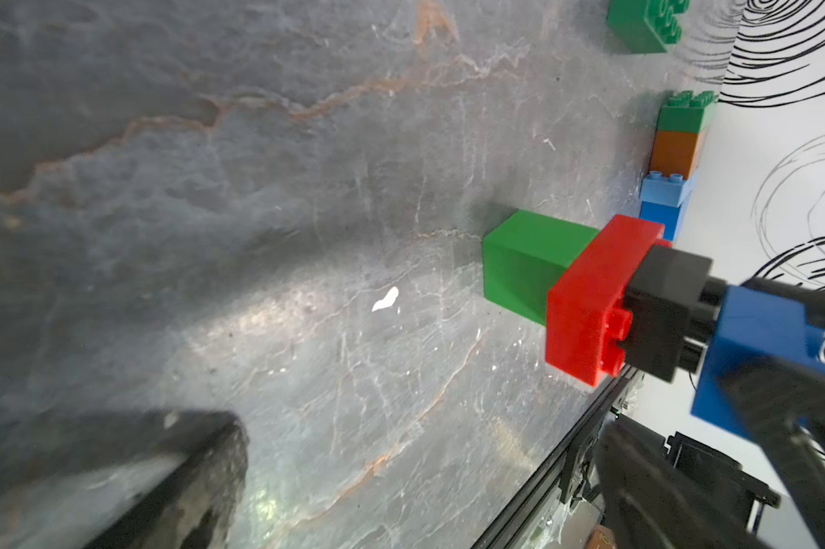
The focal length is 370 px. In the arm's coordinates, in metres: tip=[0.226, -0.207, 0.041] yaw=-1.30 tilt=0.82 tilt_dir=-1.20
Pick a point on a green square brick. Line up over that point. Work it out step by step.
Green square brick: at (686, 112)
Where the gripper would land: (339, 371)
Offset right in the picture ≈ 0.341 m
Offset up in the picture ≈ 0.050 m
Picture right, in the arm's axes = (cos(yaw), sin(yaw)) = (cos(-1.30), sin(-1.30)) = (0.267, -0.964)
Picture up, in the arm's axes = (-sin(yaw), cos(yaw)) = (0.964, 0.267)
Move = offset right × picture right + offset up × picture up = 0.341 × (0.267, -0.964) + 0.050 × (0.964, 0.267) = (0.139, -0.315) m
Target = tip + move = (0.226, -0.207) + (0.139, -0.315) = (0.365, -0.522) m
Distance to move = √(0.139² + (-0.315)²) = 0.344 m
Lined up before the move (within 0.02 m)? 0.344 ≥ 0.02, so no
